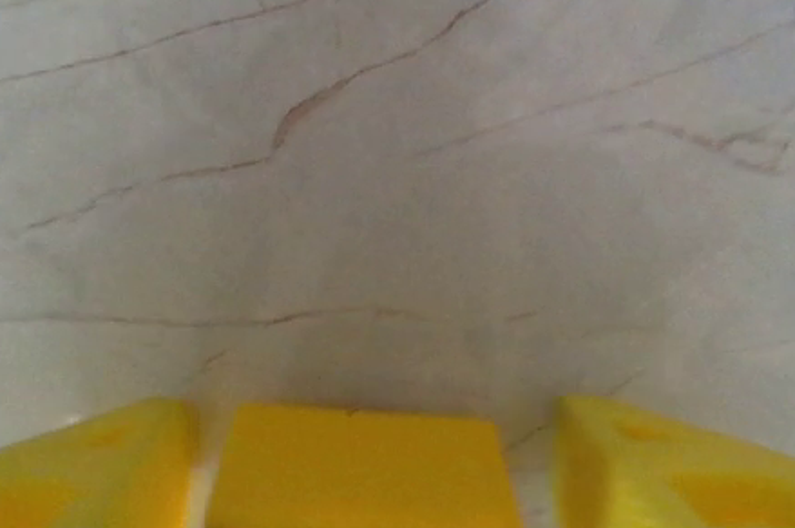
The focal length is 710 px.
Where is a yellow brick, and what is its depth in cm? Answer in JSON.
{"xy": [361, 490], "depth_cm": 7.4}
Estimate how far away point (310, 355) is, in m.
0.089
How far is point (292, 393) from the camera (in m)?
0.091
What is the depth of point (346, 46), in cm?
7.7
